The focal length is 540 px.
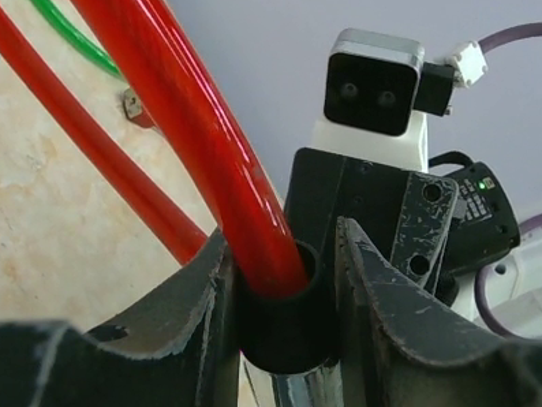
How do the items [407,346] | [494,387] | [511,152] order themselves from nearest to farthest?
[494,387], [407,346], [511,152]

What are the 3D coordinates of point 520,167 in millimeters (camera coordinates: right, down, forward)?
(365, -53, 762)

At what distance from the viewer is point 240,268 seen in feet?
0.37

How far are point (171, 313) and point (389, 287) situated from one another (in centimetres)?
3.8

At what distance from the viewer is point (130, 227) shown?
0.44 m

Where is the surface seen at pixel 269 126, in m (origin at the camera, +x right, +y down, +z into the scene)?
(-0.002, -0.122, 0.837)

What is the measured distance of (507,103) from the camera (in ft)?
2.45

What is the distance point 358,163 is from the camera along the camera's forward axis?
229 mm

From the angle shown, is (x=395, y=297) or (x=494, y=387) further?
(x=395, y=297)

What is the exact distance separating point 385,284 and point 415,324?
0.02 meters

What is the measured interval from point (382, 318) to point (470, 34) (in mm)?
755

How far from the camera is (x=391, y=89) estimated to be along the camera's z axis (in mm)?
237

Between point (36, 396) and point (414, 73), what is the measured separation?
21.9cm

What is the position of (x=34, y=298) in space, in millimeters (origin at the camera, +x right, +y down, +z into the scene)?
(-140, 56, 325)

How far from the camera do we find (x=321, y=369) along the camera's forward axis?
0.12 m

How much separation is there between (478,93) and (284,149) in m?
0.30

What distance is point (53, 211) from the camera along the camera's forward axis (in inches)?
14.68

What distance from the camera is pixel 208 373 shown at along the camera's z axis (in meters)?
0.08

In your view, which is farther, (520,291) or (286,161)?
(286,161)

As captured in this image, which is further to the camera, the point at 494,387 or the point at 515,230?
the point at 515,230

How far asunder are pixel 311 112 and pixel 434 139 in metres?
0.19

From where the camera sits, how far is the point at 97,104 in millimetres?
483

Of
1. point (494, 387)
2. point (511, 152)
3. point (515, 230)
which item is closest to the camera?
point (494, 387)
